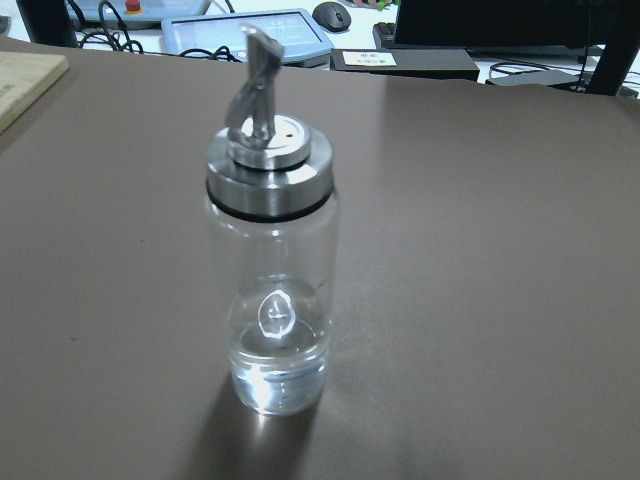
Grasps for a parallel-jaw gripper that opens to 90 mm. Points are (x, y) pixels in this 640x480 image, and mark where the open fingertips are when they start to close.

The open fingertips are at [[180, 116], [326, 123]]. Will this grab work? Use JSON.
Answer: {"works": true}

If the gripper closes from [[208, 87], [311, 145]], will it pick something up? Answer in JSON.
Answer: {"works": true}

